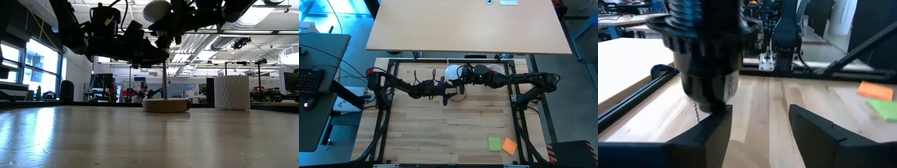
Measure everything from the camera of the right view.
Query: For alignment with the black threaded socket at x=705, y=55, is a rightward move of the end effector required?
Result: No.
